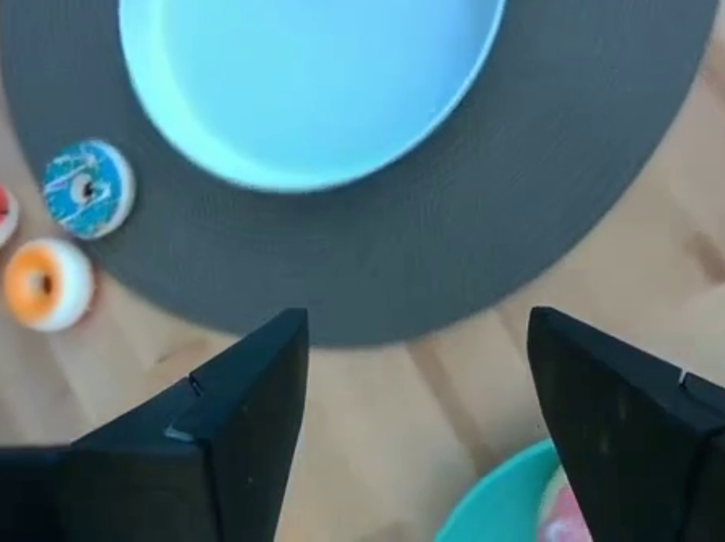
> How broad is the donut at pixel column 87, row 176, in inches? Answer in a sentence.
To grasp the donut at pixel column 87, row 176, the gripper must open about 1.8 inches.
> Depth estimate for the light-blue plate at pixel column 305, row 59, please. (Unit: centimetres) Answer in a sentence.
From the lens, the light-blue plate at pixel column 305, row 59 is about 25.2 centimetres away.
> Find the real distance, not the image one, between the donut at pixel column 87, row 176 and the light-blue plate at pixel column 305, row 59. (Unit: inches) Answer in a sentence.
The segment joining the donut at pixel column 87, row 176 and the light-blue plate at pixel column 305, row 59 has a length of 5.0 inches.
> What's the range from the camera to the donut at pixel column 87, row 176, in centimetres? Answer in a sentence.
Seen from the camera, the donut at pixel column 87, row 176 lies at a depth of 26.7 centimetres.
